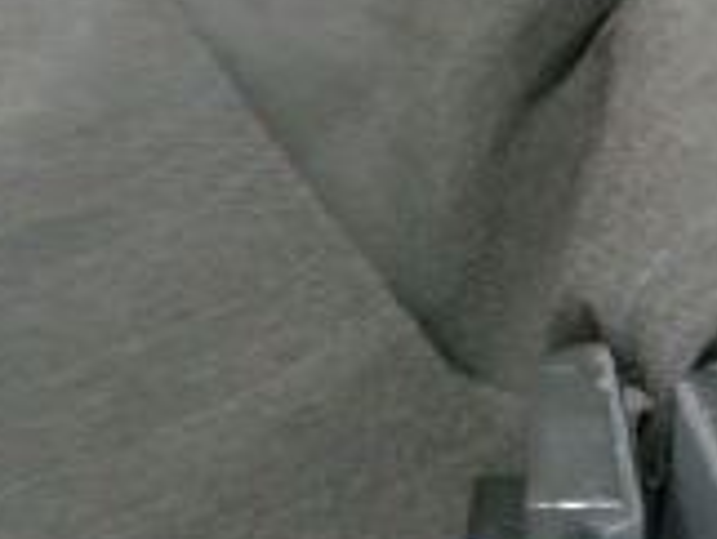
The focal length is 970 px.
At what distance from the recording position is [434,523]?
0.576 feet

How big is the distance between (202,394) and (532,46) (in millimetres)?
96

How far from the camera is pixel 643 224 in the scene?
124 mm

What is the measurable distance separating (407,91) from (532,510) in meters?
0.140

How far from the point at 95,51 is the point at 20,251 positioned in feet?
0.147

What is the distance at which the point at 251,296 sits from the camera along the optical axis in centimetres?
19.8

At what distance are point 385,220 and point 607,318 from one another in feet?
0.289

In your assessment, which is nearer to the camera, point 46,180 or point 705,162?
point 705,162

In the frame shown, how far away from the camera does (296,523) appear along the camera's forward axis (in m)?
0.180

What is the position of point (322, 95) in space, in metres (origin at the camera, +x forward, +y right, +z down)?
(0.209, -0.006, -0.035)

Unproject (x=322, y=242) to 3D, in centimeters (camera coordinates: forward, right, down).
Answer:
(19.8, -0.6, -0.5)

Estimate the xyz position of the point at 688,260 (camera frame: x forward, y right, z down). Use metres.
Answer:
(0.114, 0.040, -0.001)

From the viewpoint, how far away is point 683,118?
0.462ft

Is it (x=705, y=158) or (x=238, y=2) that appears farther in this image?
(x=238, y=2)

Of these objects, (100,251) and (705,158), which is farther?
(100,251)

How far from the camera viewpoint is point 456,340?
189 millimetres

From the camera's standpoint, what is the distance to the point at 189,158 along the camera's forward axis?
0.209 meters

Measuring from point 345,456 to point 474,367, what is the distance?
0.030 meters

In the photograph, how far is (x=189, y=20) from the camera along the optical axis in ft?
0.717

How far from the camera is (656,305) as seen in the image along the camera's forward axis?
0.362 feet

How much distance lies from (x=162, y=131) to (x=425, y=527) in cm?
9.7
